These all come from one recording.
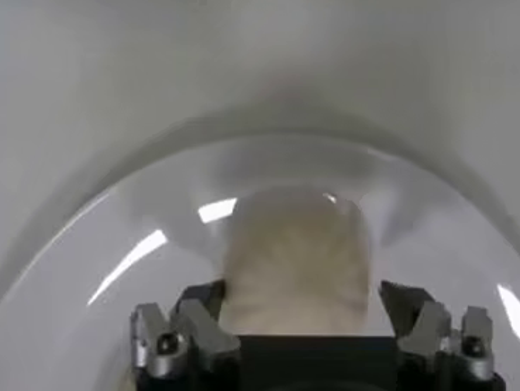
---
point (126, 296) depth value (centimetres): 24.0
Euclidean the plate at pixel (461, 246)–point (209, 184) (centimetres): 14.3
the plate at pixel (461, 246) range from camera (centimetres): 25.2
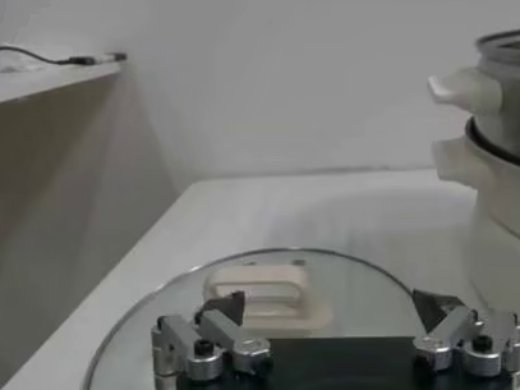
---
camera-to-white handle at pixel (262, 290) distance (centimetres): 34.8
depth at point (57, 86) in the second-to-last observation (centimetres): 25.5
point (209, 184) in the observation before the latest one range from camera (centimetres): 23.8
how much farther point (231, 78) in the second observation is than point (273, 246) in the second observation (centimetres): 17.5
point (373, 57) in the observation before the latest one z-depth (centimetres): 26.3
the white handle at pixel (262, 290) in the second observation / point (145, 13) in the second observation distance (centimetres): 50.8
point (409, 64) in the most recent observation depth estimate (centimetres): 60.9
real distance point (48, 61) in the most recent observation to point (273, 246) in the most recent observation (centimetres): 44.9
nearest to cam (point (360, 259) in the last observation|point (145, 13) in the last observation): point (360, 259) in the last observation
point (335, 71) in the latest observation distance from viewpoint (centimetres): 63.6
